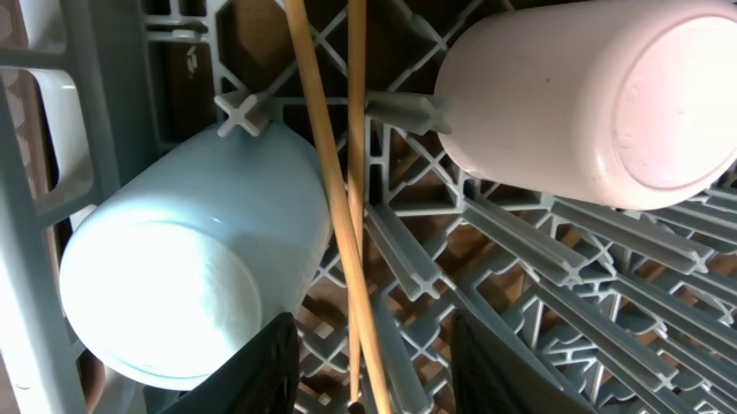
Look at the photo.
### From the viewpoint of someone standing in front of the camera but facing toward the lens, on which side, right or left, does the chopstick near 357,167 sit relative to the light-blue cup near 192,254?
left

### In a horizontally flipped, selfie-style version of this photo, is the light-blue cup near 192,254 on the left or right?
right

### With +z pointing forward from the camera, does the light-blue cup near 192,254 have the greater z coordinate compared with the chopstick near 357,167?
no

